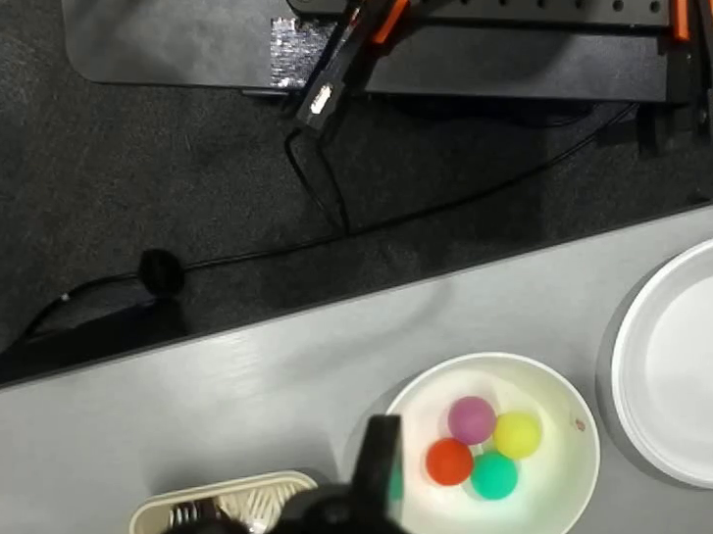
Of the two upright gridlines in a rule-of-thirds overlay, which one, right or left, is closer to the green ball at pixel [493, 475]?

right

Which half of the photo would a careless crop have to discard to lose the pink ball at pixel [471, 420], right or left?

right

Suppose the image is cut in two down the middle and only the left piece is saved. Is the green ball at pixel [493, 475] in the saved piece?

no

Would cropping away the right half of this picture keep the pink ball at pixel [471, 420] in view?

no

